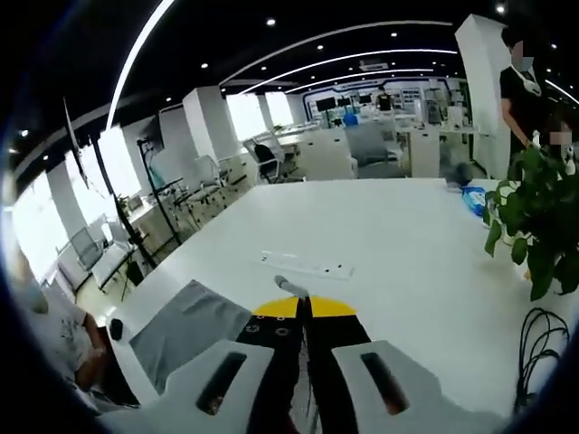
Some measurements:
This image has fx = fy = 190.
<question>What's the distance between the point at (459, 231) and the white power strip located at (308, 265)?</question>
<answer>47 cm</answer>
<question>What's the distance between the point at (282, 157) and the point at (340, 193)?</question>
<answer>207 cm</answer>
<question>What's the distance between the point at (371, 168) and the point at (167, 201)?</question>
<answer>245 cm</answer>
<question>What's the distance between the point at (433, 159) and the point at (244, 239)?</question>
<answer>241 cm</answer>
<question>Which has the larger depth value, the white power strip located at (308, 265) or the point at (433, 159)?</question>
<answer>the point at (433, 159)</answer>
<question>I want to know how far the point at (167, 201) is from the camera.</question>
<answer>196 cm</answer>
